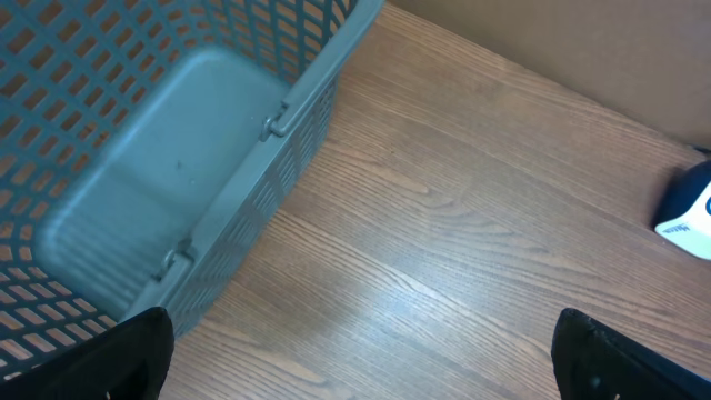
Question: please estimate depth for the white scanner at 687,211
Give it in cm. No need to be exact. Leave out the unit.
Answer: 47

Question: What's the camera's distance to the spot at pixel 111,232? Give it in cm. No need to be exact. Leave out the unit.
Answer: 46

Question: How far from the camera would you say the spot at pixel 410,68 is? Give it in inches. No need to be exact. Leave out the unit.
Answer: 22

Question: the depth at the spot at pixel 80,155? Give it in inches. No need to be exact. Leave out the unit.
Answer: 17

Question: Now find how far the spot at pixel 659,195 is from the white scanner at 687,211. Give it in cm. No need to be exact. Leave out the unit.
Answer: 7

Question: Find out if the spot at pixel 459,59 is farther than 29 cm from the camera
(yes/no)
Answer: Yes

